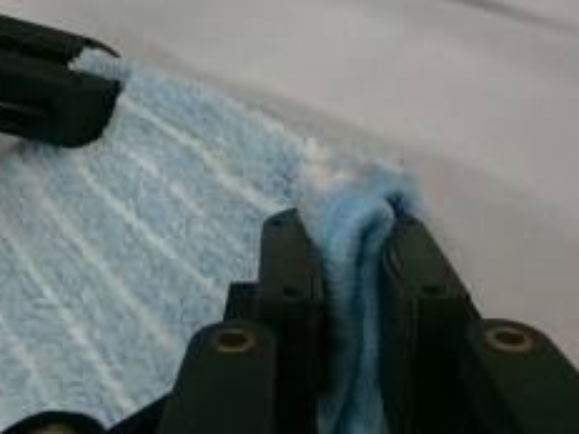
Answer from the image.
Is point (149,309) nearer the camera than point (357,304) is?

no

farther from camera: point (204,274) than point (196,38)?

no

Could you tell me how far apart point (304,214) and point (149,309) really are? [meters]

0.042

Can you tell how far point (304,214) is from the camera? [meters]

0.103

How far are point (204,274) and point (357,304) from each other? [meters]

0.041

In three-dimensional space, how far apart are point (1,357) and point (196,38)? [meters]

0.120

